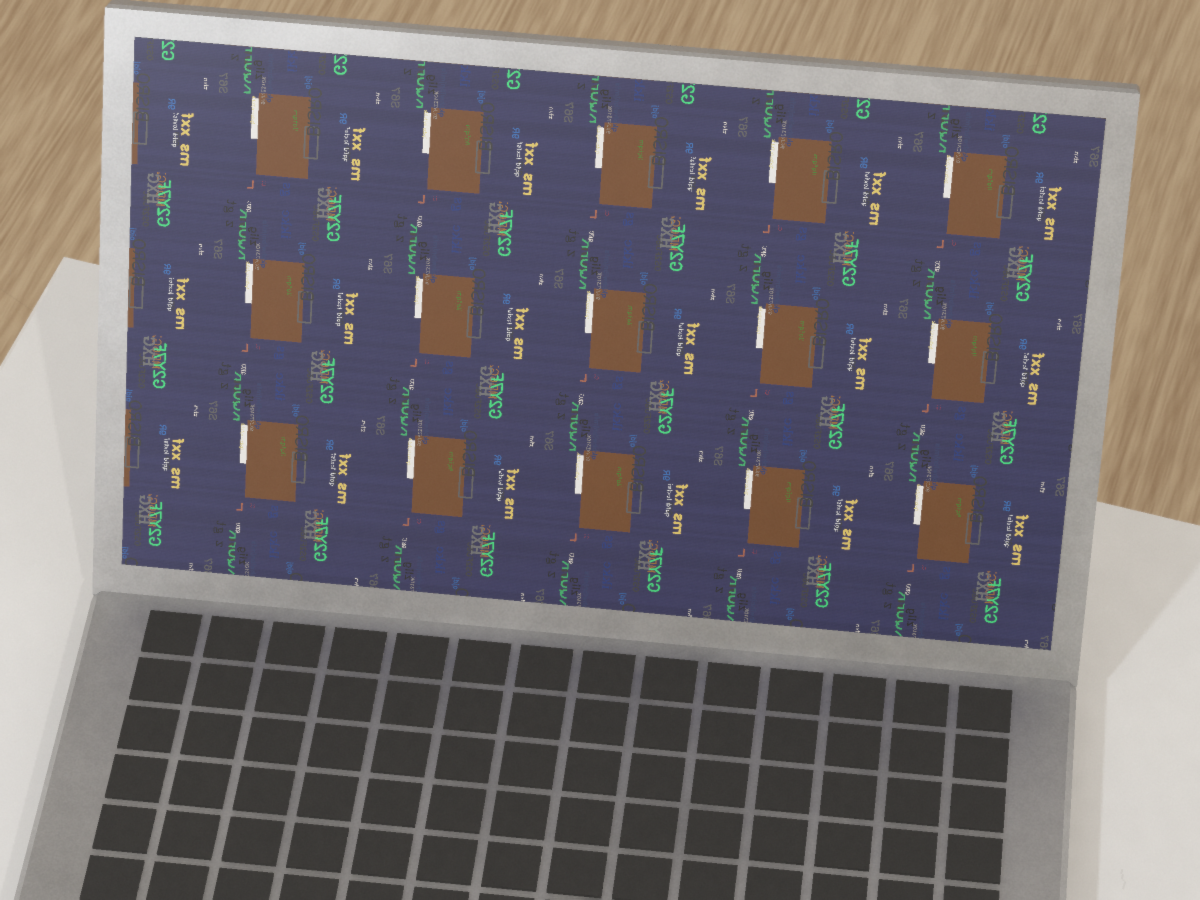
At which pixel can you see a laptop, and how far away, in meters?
[582,469], 1.297 meters

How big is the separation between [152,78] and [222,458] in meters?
0.119

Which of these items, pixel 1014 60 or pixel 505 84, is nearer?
pixel 505 84

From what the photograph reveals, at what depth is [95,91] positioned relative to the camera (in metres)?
2.903

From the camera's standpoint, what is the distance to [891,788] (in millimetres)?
1275

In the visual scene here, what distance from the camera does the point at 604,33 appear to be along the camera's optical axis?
294.8 centimetres

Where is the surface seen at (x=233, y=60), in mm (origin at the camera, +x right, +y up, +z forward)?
(-107, 114, 1265)

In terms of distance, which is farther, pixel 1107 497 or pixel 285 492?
pixel 1107 497

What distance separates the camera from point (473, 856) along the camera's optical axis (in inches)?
49.47

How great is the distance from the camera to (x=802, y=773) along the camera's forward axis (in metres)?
1.279

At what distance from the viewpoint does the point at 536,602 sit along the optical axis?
131.3cm

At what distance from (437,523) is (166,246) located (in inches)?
4.60

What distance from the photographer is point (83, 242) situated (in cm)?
280.3

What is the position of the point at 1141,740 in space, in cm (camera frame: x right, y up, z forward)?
(16.3, -8.8, 130.6)

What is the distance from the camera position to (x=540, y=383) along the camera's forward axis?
4.231 ft

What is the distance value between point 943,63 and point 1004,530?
1668mm

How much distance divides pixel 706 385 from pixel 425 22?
1.698m

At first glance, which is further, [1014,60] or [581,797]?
[1014,60]
